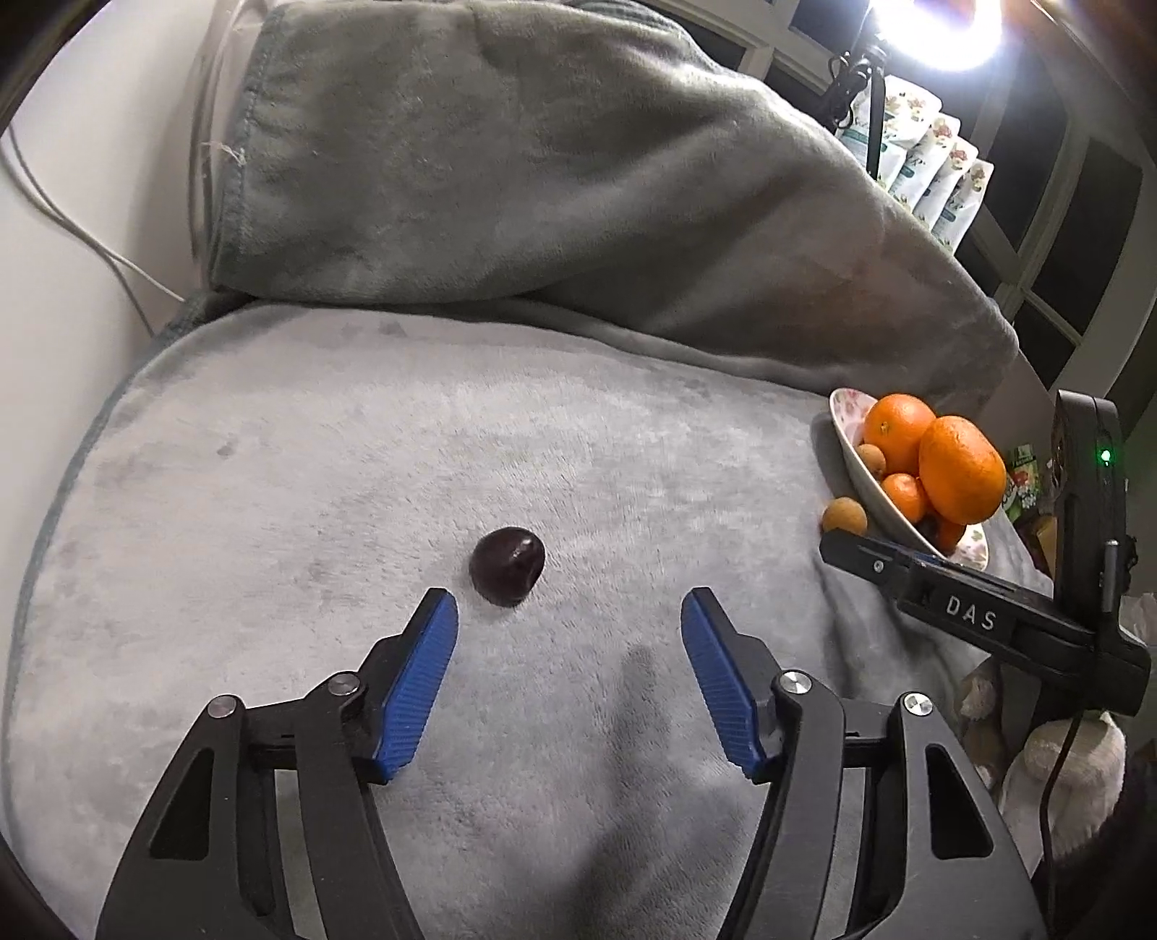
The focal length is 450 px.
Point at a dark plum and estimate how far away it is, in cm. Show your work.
Location: (507, 565)
Edge pixels: (484, 598), (527, 529)
Size in pixels = sqrt((527 - 484)^2 + (598 - 529)^2) = 81 px
Actual size ≈ 2.7 cm
Depth = focal length * actual size / size in pixels = 450 * 2.7 / 81 = 15.0 cm
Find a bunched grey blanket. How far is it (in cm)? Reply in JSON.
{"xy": [578, 181], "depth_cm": 20.0}
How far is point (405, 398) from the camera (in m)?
0.190
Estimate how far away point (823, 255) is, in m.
0.251
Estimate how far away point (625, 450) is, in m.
0.211
